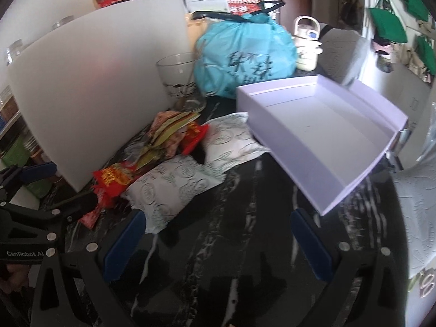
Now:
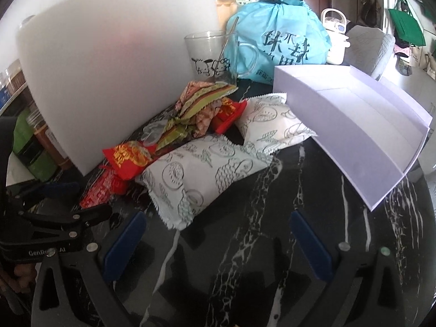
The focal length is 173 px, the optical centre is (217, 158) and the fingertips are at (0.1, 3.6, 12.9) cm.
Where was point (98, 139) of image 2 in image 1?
[87, 160]
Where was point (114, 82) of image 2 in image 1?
[97, 110]
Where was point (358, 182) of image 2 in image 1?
[309, 190]
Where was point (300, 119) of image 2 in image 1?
[256, 136]
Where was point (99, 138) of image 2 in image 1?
[87, 159]
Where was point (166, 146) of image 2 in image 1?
[143, 166]
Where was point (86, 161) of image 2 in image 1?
[78, 180]
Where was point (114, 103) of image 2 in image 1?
[98, 128]
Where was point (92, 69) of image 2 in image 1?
[76, 99]
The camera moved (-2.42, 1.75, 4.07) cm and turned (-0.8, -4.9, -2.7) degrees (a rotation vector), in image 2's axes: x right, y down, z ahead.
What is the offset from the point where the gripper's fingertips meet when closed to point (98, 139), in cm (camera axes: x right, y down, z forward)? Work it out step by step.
Same point in image 1: (87, 160)
Lens distortion: too large to triangulate
Depth by eye ~ 20.5 cm
Right of the camera ~ -17.0 cm
Down from the camera ~ -2.8 cm
Offset = (right, down, depth) - fingertips = (-17.0, -2.8, 20.5) - (0.1, 3.6, 12.9) = (-17.1, -6.4, 7.6) cm
Between the fingers? no
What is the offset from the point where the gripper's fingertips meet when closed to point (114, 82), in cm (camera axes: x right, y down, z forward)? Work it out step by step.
Same point in image 1: (97, 110)
Lens distortion: too large to triangulate
Depth by eye ~ 19.3 cm
Right of the camera ~ -14.2 cm
Down from the camera ~ -10.6 cm
Offset = (right, down, depth) - fingertips = (-14.2, -10.6, 19.3) - (0.1, 3.6, 12.9) = (-14.3, -14.2, 6.4) cm
Between the fingers? no
